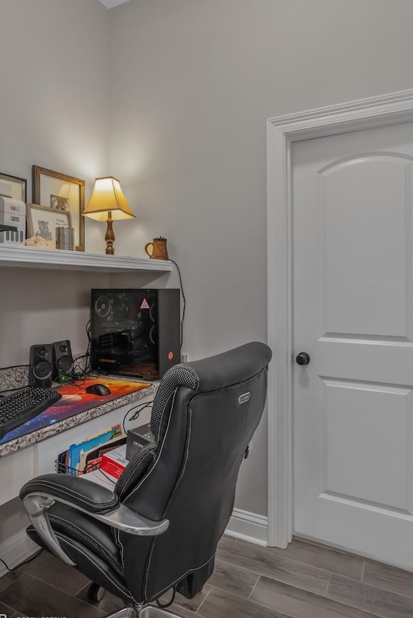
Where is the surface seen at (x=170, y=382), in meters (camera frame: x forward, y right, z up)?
(0.97, -0.09, -0.18)

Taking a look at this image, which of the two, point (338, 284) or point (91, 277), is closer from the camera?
point (338, 284)

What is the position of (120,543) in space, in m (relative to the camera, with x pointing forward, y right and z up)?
(1.07, -0.23, -0.64)

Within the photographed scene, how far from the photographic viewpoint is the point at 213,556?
129cm

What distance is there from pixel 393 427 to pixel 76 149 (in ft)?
7.31

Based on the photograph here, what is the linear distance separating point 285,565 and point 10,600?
1.18m

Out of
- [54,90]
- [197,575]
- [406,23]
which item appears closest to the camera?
[197,575]

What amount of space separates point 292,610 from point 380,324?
124cm

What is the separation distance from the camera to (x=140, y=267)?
6.77 feet

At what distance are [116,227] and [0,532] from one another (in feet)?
5.59

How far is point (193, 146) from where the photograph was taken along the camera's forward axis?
2.14m

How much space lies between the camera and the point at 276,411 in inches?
75.9

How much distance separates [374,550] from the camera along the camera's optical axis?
6.02 ft

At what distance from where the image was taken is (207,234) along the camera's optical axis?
2112mm

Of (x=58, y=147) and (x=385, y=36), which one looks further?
(x=58, y=147)

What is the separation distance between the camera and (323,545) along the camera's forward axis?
1951 millimetres

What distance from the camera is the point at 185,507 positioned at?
3.49 feet

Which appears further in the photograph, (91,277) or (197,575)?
(91,277)

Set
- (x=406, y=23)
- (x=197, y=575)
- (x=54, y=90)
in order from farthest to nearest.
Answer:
(x=54, y=90) > (x=406, y=23) > (x=197, y=575)

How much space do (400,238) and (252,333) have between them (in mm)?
826

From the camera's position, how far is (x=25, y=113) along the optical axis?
6.30 feet

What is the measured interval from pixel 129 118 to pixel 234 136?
0.76 meters

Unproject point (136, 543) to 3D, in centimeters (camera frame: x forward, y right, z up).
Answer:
(104, -19, -62)
